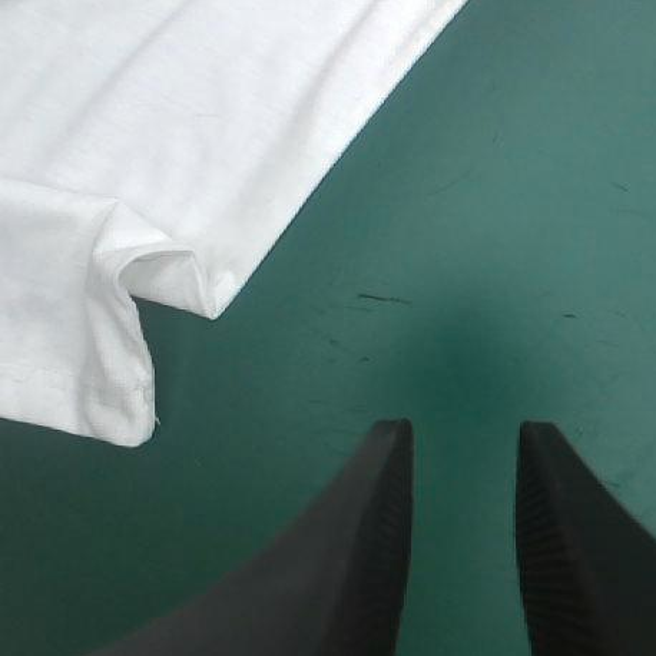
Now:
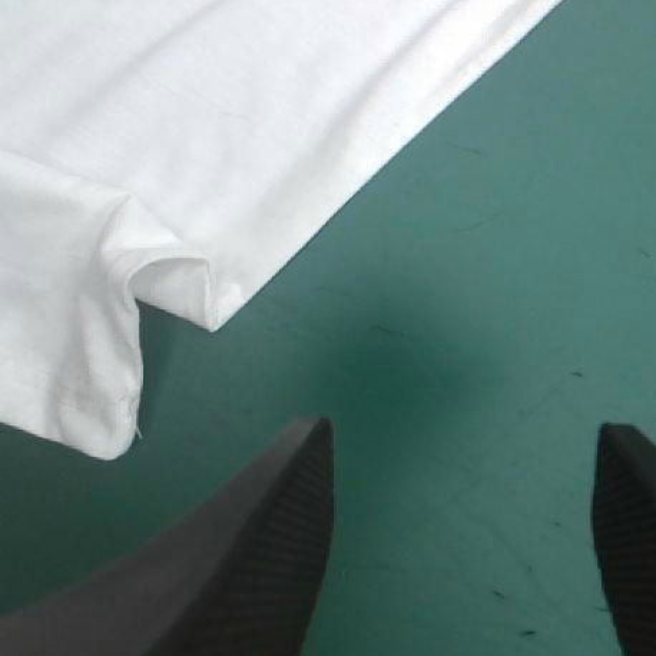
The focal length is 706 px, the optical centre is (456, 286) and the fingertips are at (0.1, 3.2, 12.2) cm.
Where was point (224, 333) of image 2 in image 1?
[225, 319]
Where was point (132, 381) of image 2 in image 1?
[143, 372]
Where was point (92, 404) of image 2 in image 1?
[111, 397]
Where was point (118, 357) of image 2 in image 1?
[127, 351]
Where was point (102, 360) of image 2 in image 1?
[113, 355]
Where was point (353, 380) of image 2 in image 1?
[352, 348]
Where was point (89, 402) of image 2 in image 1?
[109, 396]
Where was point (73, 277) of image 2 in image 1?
[80, 284]
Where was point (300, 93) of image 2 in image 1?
[264, 85]
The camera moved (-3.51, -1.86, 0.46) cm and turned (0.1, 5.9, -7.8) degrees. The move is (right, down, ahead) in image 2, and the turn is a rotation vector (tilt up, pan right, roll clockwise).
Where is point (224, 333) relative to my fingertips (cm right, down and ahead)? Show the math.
Same point in image 1: (225, 319)
Lens distortion: small
With the camera's turn undone = (225, 319) rotated by (-0.1, -5.9, 7.8) degrees = (139, 284)
Parallax in x = 139 - 224 = -85 px
Pixels from centre = 139 - 456 = -317 px
Depth = (focal length * move right - pixels from centre * move ahead) / parallax = (706 * (-3.51) - (-317) * 0.46) / (-85) = (-2478.06 - (-145.82)) / (-85) = -2332.24 / (-85) = 27.4 cm
Right of the camera = (x - centre x) * depth / focal length = (224 - 456) * 27.4 / 706 = -9.0 cm
Down from the camera = (y - centre y) * depth / focal length = (333 - 286) * 27.4 / 706 = 1.8 cm
Offset = (right, down, depth) - fingertips = (-9.0, 1.8, 27.4) - (0.1, 3.2, 12.2) = (-9.1, -1.4, 15.2) cm
Is that point where the fingertips would close? no
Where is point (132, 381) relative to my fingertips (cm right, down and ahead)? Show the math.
Same point in image 1: (143, 372)
Lens distortion: small
With the camera's turn undone = (143, 372) rotated by (-0.1, -5.9, 7.8) degrees = (42, 327)
Parallax in x = 42 - 132 = -90 px
Pixels from centre = 42 - 456 = -414 px
Depth = (focal length * move right - pixels from centre * move ahead) / parallax = (706 * (-3.51) - (-414) * 0.46) / (-90) = (-2478.06 - (-190.44)) / (-90) = -2287.62 / (-90) = 25.4 cm
Right of the camera ~ -11.5 cm
Down from the camera ~ 3.4 cm
Offset = (right, down, depth) - fingertips = (-11.5, 3.4, 25.4) - (0.1, 3.2, 12.2) = (-11.6, 0.2, 13.2) cm
Is that point where the fingertips would close? no
